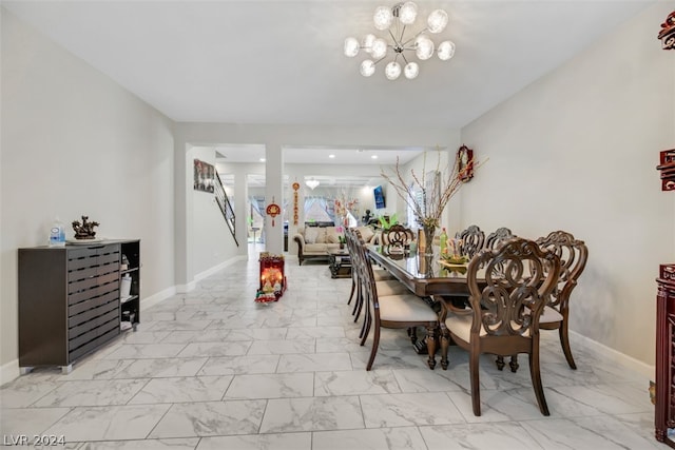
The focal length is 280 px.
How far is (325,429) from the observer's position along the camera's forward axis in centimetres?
150

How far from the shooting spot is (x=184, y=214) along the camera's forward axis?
430cm

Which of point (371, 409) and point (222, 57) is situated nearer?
point (371, 409)

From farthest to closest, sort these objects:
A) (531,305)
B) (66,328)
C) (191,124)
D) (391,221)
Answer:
1. (391,221)
2. (191,124)
3. (66,328)
4. (531,305)

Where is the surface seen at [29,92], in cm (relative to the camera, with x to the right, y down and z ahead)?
(-232, -100, 210)

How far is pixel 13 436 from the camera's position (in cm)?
145

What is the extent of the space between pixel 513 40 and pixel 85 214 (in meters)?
4.11

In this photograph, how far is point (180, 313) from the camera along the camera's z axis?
3.37 m

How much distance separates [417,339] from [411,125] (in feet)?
11.2

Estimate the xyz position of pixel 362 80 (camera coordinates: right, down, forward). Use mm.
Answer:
(269, -1568, 3031)

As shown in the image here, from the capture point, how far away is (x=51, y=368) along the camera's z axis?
2123 mm

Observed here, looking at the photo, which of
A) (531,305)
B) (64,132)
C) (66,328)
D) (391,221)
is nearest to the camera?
(531,305)

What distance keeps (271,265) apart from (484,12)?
349 centimetres

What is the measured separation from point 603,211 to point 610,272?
0.50 meters

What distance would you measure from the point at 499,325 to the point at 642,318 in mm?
1379

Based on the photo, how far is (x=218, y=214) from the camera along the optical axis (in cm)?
626

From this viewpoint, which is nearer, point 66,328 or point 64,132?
point 66,328

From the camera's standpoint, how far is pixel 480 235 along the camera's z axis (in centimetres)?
314

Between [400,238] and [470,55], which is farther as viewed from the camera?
[400,238]

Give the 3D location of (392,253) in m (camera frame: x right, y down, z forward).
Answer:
(0.61, 0.31, 3.07)

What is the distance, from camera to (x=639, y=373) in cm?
204

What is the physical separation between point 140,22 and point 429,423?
3.35 meters

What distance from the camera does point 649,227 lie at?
2.00 meters
